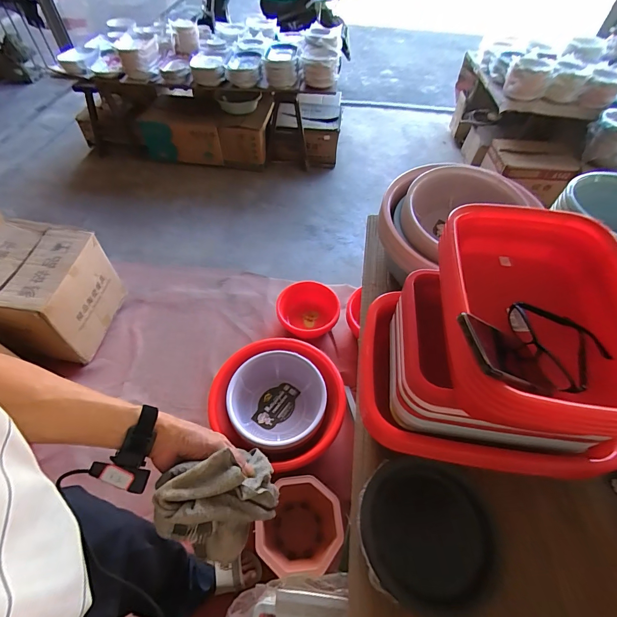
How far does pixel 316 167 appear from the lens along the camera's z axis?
257.3 cm

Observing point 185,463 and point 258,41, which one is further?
point 258,41

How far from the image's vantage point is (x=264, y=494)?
1.526ft

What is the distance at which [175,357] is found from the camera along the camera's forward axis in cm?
150.8

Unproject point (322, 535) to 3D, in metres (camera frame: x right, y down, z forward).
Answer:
(0.047, 0.736, 1.087)

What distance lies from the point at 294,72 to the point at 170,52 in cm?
77.8

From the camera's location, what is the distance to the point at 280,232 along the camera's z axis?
2.01m

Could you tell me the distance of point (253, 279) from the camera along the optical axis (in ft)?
5.96

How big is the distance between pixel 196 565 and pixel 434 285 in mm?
1019

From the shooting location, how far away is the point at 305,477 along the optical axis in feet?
3.53

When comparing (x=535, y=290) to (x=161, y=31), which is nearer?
(x=535, y=290)

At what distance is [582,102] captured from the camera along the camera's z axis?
1986 mm

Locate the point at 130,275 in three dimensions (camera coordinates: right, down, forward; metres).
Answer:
(-0.926, -0.169, 1.749)

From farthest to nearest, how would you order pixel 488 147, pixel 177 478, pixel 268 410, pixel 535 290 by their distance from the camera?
pixel 488 147 → pixel 268 410 → pixel 535 290 → pixel 177 478

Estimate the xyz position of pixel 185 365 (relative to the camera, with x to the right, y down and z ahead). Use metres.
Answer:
(-0.541, 0.251, 1.473)

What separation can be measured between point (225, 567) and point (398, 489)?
74.4 cm

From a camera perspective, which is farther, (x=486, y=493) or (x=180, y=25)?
(x=180, y=25)

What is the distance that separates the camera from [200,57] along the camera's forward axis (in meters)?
1.94

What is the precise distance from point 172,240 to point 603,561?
2080 millimetres

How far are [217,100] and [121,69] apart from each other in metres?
0.54

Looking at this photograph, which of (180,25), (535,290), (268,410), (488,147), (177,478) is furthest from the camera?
(488,147)

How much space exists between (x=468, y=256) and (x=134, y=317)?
5.033 ft

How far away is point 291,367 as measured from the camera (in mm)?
1313
